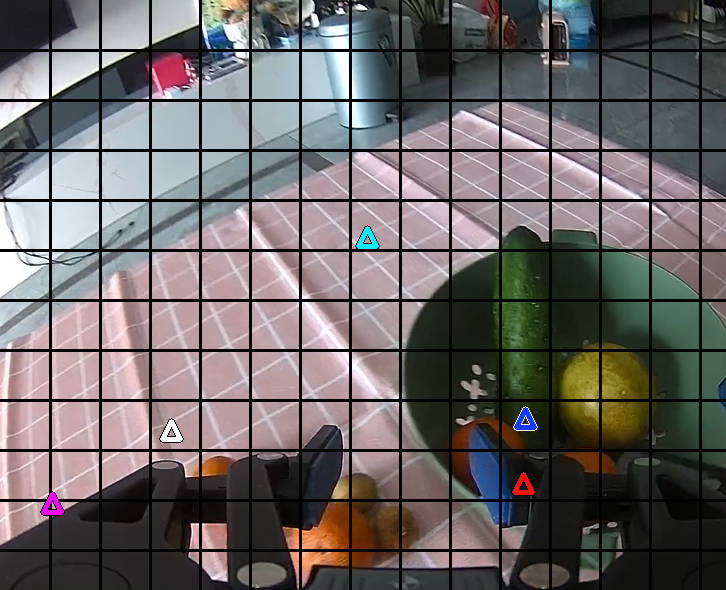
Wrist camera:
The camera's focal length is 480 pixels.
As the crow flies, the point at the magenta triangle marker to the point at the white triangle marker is 13.5 centimeters.
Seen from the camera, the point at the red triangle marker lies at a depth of 9.8 centimeters.
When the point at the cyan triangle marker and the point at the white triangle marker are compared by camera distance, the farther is the point at the cyan triangle marker.
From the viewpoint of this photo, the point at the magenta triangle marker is 31.6 centimeters away.
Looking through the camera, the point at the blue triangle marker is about 25.4 centimeters away.
